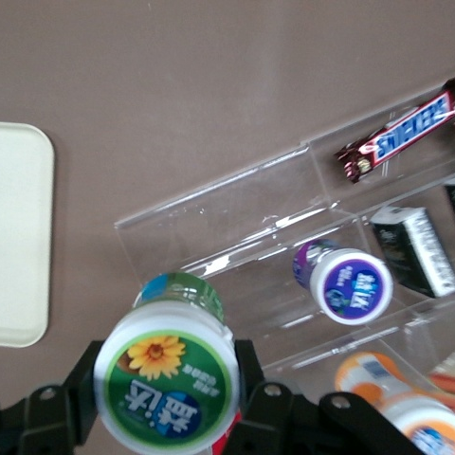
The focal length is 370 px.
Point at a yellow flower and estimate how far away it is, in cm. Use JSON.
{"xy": [155, 354], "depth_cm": 13.1}
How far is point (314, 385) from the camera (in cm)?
44.4
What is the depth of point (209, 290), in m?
0.195
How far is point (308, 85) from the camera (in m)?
0.414
